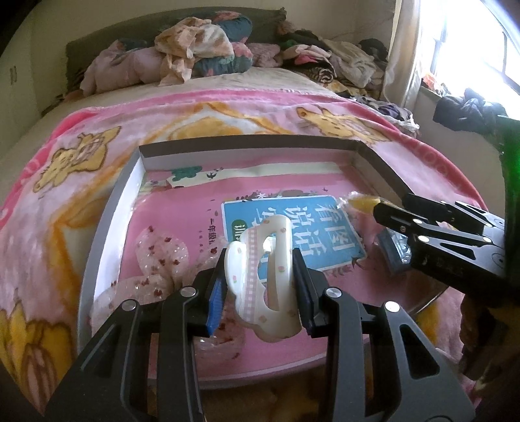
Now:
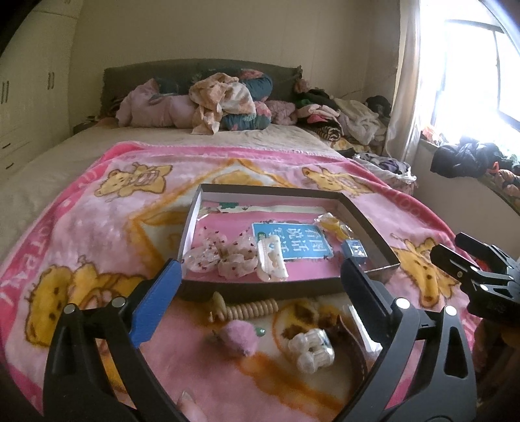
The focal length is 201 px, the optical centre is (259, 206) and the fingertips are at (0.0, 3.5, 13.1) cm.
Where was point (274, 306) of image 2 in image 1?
[270, 399]
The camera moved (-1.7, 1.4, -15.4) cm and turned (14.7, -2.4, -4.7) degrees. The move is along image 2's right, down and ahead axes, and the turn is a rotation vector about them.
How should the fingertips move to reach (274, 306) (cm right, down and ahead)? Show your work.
Match in image 1: (270, 399)
Lens distortion: too large to triangulate
Estimated depth ≈ 19.7 cm
Right of the camera ≈ 1.7 cm
Down from the camera ≈ 10.8 cm
From the fingertips = (right, down, depth) - fingertips = (1.7, 10.8, 19.7) - (0.0, 3.5, 13.1) = (1.7, 7.3, 6.6) cm
Between the fingers? no
